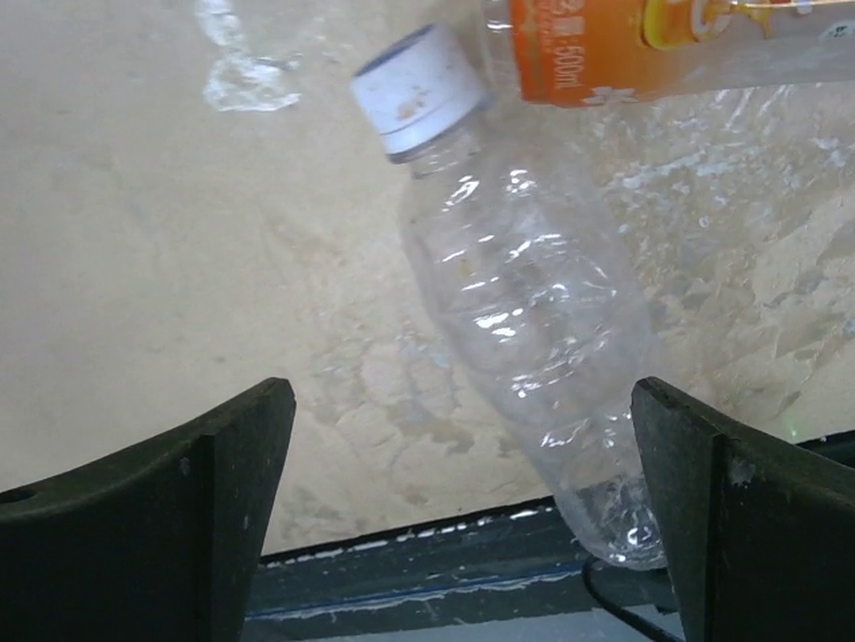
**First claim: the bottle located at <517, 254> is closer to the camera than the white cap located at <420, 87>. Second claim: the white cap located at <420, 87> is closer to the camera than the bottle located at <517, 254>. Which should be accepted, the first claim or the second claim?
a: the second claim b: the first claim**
a

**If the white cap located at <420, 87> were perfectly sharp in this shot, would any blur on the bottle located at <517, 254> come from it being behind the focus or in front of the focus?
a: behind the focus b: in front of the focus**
a

